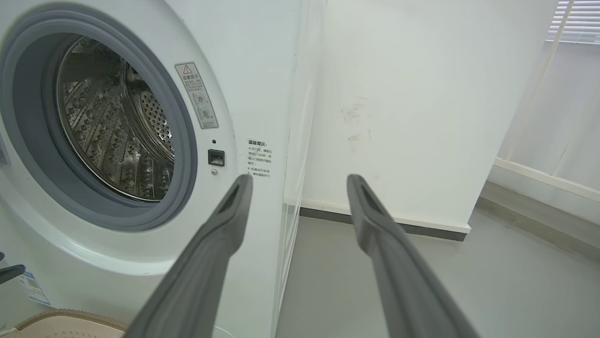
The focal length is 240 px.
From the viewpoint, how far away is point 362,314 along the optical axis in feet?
2.186

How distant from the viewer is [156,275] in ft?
1.373

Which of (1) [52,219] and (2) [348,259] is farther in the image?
(2) [348,259]

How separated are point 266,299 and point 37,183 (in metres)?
0.450

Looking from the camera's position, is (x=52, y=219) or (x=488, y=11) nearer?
(x=52, y=219)

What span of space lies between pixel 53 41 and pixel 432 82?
929mm

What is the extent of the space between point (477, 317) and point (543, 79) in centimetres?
119.8

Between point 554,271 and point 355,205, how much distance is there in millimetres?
1311

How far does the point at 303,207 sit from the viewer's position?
1.030m

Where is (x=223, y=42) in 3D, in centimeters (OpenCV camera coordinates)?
(-8.1, -13.4, 25.3)

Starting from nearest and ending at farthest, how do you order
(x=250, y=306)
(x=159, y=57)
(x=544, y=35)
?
(x=159, y=57) → (x=250, y=306) → (x=544, y=35)

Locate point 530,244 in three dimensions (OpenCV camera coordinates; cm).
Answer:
(102.1, 33.6, 104.0)

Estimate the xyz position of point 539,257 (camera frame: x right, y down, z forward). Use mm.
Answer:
(990, 364, 965)

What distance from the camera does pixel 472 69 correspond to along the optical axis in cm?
76.0

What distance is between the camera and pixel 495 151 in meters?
0.844

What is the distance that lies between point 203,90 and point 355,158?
2.349 feet

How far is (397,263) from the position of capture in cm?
7.1

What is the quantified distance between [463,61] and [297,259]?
0.840m

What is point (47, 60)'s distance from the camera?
36.1cm

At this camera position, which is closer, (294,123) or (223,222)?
(223,222)

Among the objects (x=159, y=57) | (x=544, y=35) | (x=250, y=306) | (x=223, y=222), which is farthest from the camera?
(x=544, y=35)

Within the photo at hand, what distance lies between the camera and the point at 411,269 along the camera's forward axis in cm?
6.8

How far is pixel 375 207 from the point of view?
92 millimetres
